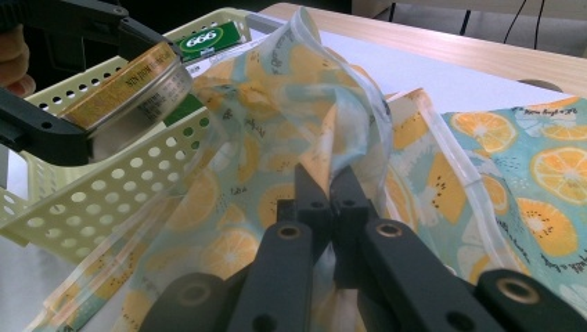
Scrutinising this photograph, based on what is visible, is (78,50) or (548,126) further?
(548,126)

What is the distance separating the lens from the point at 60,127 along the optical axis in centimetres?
11.4

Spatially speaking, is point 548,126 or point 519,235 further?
point 548,126

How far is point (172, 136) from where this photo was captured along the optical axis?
0.234 m

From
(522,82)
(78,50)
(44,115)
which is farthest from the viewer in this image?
(522,82)

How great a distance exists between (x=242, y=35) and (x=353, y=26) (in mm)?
222

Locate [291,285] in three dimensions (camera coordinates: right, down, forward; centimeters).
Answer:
(0.0, 2.2, 5.4)

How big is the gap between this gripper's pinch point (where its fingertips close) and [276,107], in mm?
67

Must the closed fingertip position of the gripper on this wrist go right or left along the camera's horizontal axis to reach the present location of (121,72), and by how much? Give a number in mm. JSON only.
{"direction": "left", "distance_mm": 79}

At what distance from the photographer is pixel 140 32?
16.8 cm

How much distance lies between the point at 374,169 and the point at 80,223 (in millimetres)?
224

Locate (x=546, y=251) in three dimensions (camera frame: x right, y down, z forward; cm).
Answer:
(15.9, 5.3, 18.7)

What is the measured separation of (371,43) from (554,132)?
24.9 centimetres

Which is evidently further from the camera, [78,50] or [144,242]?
[144,242]

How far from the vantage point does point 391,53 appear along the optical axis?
15.26 inches

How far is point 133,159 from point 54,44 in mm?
86

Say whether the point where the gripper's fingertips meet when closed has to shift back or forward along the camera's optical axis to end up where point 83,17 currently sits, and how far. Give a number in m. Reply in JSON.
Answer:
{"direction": "forward", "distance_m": 0.050}

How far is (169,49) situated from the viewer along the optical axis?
5.61 inches

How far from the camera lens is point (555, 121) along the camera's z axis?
0.247 metres

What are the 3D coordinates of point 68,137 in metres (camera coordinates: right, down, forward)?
(-0.086, -0.011, 0.114)

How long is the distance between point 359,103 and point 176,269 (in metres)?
0.172

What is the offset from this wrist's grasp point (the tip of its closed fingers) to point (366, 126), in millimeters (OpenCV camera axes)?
(21, -24, 8)

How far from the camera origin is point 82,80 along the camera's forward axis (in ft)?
1.130

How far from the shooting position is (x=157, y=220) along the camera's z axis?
0.790 ft

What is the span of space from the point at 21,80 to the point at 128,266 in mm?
145

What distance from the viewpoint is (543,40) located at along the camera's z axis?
4.395 feet

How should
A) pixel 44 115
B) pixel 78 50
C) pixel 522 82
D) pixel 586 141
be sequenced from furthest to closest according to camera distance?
pixel 522 82 > pixel 586 141 > pixel 78 50 > pixel 44 115
